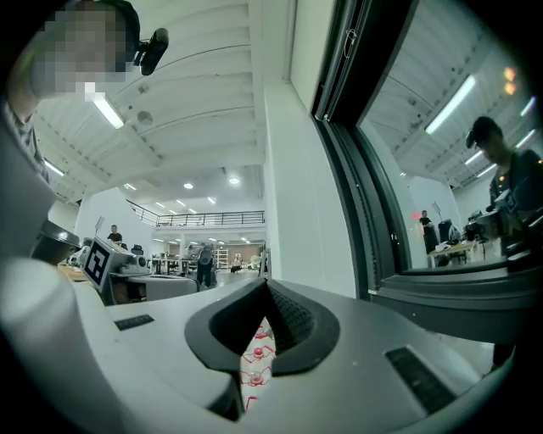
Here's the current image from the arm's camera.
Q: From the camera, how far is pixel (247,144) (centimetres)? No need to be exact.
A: 177 centimetres
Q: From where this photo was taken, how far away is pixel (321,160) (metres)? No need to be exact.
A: 0.49 metres
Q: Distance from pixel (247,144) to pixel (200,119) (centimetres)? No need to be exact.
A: 74 centimetres
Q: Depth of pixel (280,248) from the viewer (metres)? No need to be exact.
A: 0.38 metres
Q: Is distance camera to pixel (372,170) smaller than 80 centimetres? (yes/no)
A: yes
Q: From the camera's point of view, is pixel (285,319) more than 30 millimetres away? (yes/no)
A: yes
